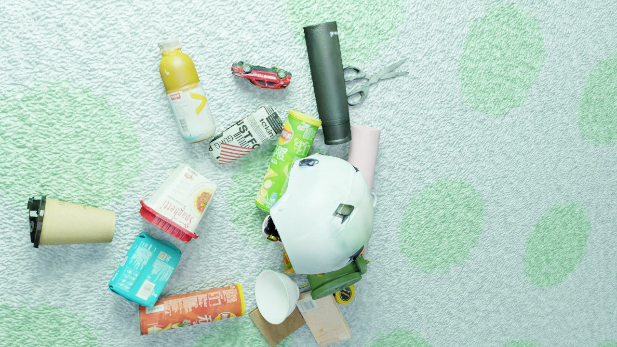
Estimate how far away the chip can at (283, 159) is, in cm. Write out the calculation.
Edge pixels: (304, 113), (267, 212)
Real span parallel to the image plane ~ 21.9 cm
Span in the image = sqrt((304 - 267)**2 + (212 - 113)**2) = 106 px
Focal length ~ 440 px
Distance = focal length * real span / span in the image = 440 * 21.9 / 106 = 90.9 cm
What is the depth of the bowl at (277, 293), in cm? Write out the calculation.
Edge pixels: (277, 271), (277, 324)
Real span parallel to the image plane ~ 11.8 cm
Span in the image = 324 - 271 = 53 px
Distance = focal length * real span / span in the image = 440 * 11.8 / 53 = 98.0 cm
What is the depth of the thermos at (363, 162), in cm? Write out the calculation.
Edge pixels: (377, 128), (369, 191)
Real span parallel to the image plane ~ 14.2 cm
Span in the image = sqrt((377 - 369)**2 + (191 - 128)**2) = 64 px
Distance = focal length * real span / span in the image = 440 * 14.2 / 64 = 97.6 cm
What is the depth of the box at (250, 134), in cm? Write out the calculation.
Edge pixels: (212, 155), (278, 113)
Real span parallel to the image plane ~ 15.6 cm
Span in the image = sqrt((278 - 212)**2 + (155 - 113)**2) = 78 px
Distance = focal length * real span / span in the image = 440 * 15.6 / 78 = 88.0 cm
